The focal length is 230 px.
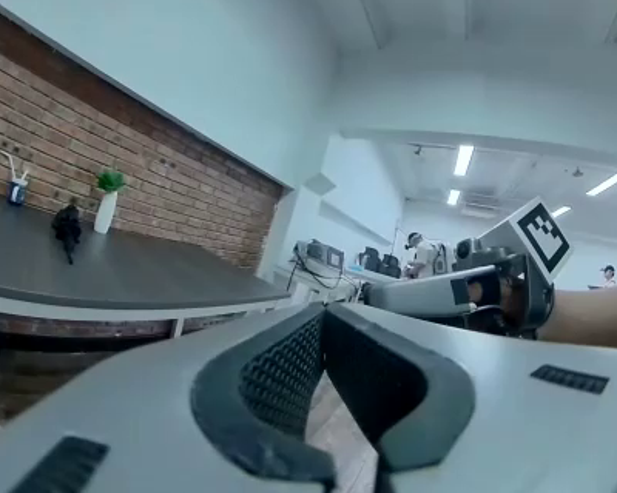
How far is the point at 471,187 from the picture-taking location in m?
4.527

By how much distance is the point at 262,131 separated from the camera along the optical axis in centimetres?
159.1

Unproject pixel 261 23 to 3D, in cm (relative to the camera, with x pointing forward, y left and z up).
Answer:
(119.3, 38.6, 158.2)

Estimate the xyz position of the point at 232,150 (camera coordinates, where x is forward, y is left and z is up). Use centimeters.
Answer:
(142.5, 52.1, 62.3)

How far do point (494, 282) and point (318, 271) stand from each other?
1638 millimetres

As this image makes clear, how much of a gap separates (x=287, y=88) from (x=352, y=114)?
27.26 inches

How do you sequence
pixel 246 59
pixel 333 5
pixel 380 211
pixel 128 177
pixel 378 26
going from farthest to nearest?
pixel 380 211 → pixel 378 26 → pixel 333 5 → pixel 246 59 → pixel 128 177

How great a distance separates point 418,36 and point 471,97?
103.9cm

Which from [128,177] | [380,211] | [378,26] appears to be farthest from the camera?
[380,211]

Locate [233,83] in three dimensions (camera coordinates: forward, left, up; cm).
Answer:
(124.3, 51.4, 103.0)

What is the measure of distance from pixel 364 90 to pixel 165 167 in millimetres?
1938

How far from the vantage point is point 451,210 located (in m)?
5.457

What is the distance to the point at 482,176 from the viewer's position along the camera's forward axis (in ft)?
12.872

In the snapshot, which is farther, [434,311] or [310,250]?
[310,250]

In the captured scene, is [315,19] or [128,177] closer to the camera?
[128,177]

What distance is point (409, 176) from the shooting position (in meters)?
4.781

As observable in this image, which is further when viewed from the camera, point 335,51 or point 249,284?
point 335,51

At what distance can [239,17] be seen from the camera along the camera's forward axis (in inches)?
41.19

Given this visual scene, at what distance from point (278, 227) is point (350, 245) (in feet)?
7.252

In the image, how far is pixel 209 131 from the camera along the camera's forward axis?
1.235 metres

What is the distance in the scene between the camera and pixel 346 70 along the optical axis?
2063 millimetres

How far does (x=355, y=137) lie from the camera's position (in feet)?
7.013

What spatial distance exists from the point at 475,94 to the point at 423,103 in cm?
47.2
